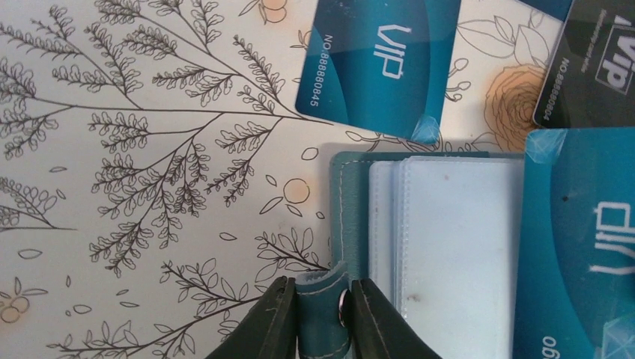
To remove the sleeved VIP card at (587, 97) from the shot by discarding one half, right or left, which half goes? Right.
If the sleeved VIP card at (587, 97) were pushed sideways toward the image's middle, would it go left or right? Left.
